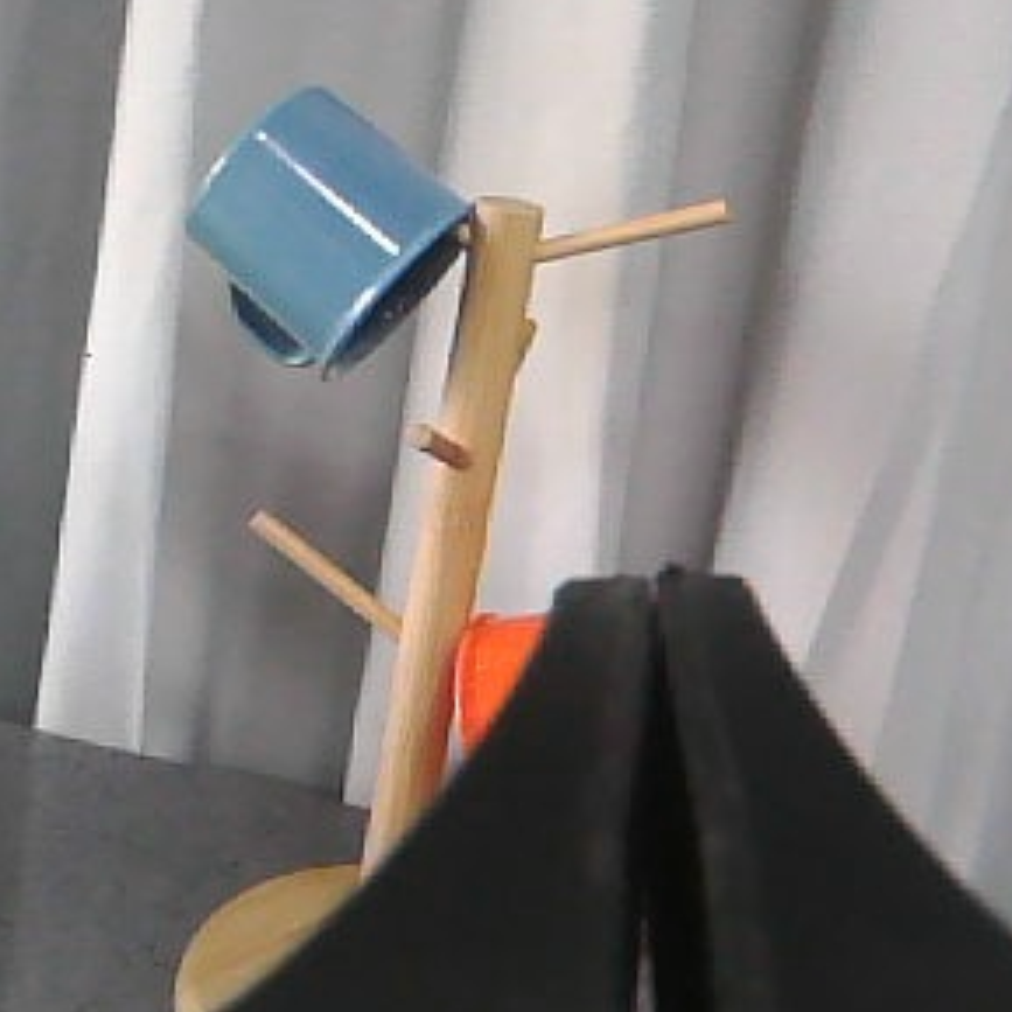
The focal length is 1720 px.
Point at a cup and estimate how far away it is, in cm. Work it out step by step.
Pixel: (327, 229)
Endpoints: (222, 160), (409, 309)
Span in pixels = √((409 − 222)² + (309 − 160)²) = 239 px
Physical span ≈ 7.5 cm
Distance = focal length × physical span ÷ span in pixels = 1720 × 7.5 ÷ 239 = 54.0 cm
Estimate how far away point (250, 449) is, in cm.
72.5
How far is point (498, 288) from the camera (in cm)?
54.7
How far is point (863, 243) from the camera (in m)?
0.636
